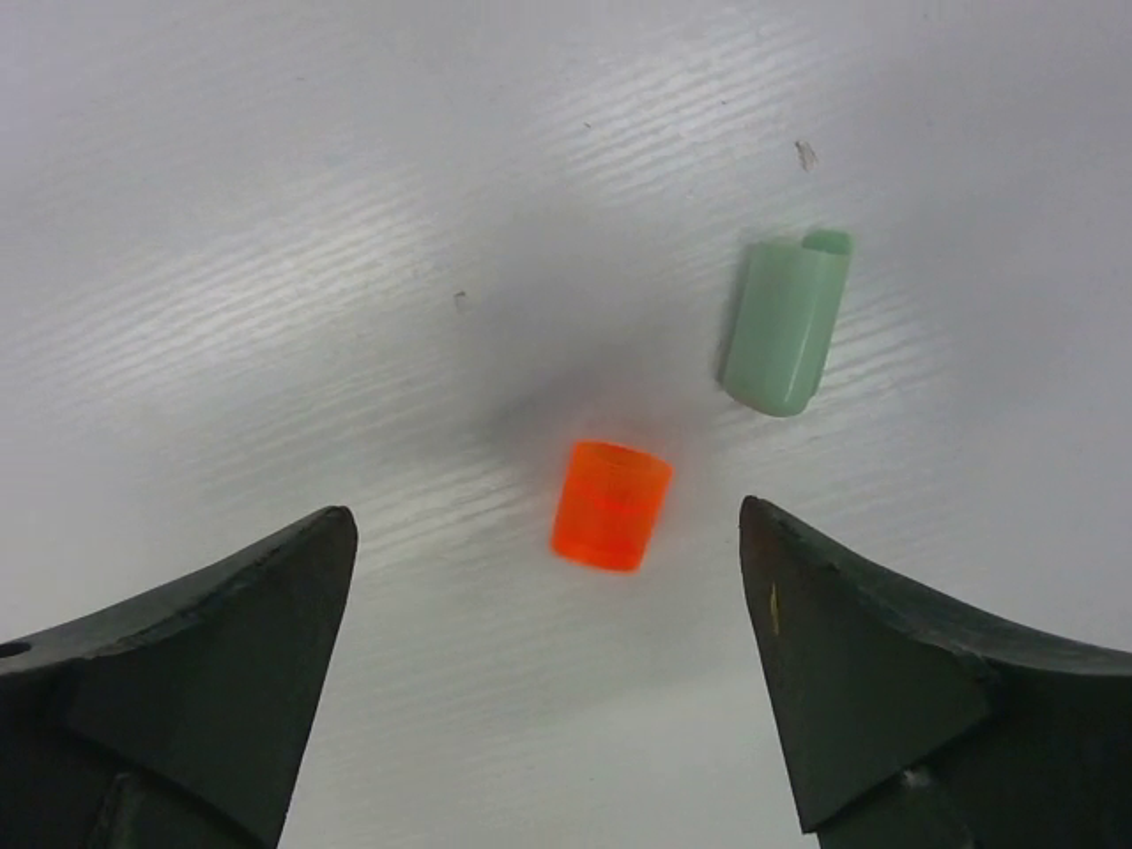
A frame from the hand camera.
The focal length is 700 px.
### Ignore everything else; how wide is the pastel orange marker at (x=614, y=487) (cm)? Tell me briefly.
The true width of the pastel orange marker at (x=614, y=487) is 2.6 centimetres.

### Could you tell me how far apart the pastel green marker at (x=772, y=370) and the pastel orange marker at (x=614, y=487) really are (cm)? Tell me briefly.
The pastel green marker at (x=772, y=370) and the pastel orange marker at (x=614, y=487) are 4.9 centimetres apart.

